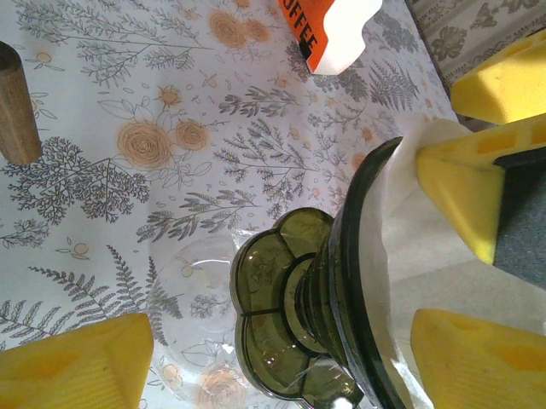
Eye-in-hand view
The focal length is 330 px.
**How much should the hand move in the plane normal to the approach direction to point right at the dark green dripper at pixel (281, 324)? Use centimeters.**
You'd move 0.1cm right and 4.0cm down.

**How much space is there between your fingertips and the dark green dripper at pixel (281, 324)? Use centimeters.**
That's about 5.6cm.

